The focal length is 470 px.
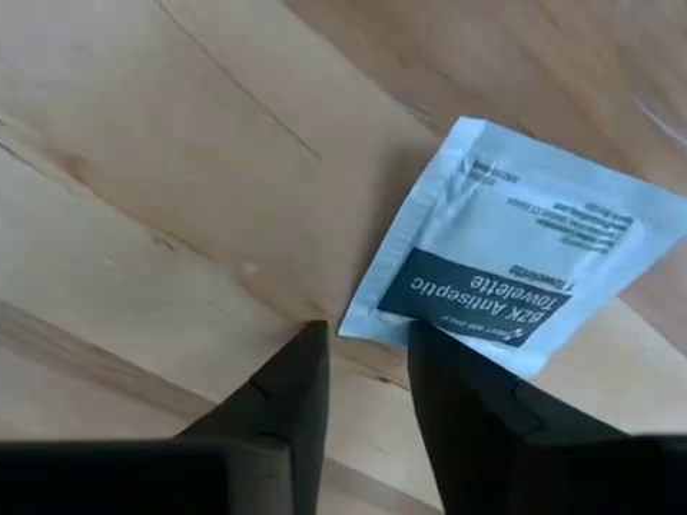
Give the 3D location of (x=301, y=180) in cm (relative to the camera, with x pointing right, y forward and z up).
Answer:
(-0.8, 8.8, 1.5)

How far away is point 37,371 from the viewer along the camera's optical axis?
11.4 cm

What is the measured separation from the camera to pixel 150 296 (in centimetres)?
10.2

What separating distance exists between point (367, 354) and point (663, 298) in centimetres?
7.0

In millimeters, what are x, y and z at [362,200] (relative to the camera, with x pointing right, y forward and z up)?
(4, 91, 11)

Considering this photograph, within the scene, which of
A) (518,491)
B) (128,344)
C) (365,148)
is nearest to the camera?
(518,491)

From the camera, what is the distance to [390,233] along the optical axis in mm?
96

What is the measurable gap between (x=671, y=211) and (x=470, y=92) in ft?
0.168

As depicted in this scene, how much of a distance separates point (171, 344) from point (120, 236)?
0.100 ft

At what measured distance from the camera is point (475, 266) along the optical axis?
0.315 feet

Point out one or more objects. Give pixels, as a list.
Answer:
- dark printed band (474, 298)

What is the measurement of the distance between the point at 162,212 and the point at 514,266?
0.236 ft

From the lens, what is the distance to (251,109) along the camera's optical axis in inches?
3.17

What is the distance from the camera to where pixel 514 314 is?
104mm

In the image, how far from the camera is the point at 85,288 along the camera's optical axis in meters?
0.100

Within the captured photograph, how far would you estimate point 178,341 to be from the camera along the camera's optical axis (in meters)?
0.110

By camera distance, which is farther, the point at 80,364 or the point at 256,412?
the point at 80,364

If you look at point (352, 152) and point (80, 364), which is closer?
point (352, 152)
